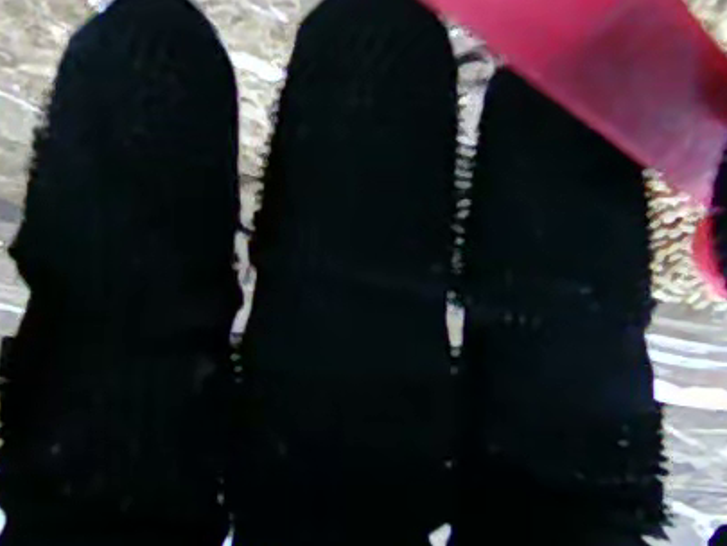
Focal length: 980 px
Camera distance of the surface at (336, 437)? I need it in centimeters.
8.8 cm

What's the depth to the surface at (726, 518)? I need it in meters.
0.475 m

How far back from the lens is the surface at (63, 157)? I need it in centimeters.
9.0 cm

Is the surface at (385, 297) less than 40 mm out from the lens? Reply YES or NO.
NO

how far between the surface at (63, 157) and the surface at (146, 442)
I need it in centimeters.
2.7 cm

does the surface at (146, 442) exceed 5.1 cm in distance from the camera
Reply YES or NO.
YES

